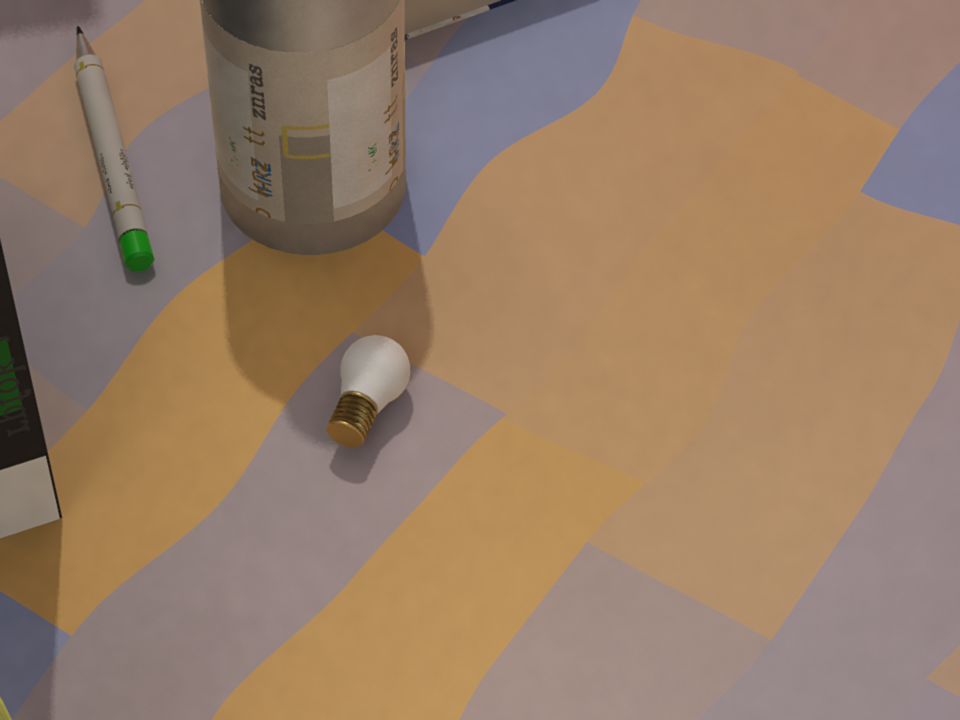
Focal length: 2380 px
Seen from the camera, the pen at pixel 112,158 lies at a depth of 75.0 cm.
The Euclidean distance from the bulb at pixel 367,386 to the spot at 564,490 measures 6.4 cm.
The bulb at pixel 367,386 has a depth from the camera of 68.9 cm.
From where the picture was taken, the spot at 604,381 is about 71.2 cm away.
